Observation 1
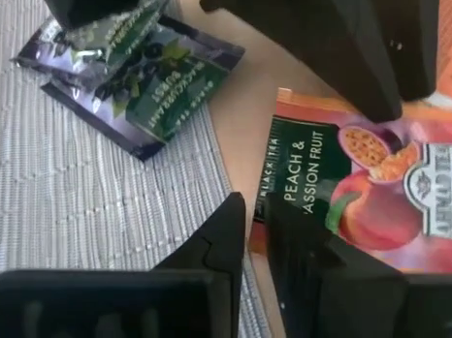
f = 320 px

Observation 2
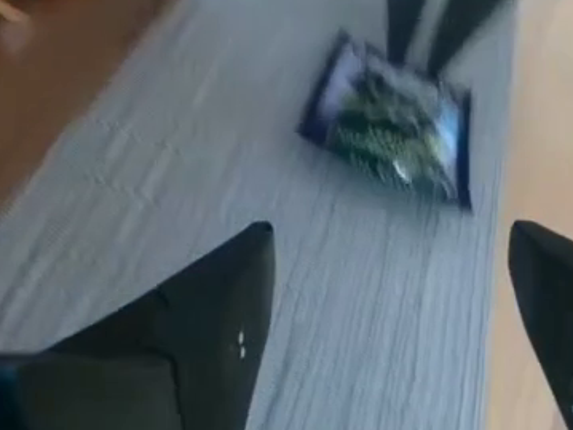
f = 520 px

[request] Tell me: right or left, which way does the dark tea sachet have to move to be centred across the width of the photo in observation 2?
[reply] left
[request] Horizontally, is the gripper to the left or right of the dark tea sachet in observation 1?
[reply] right
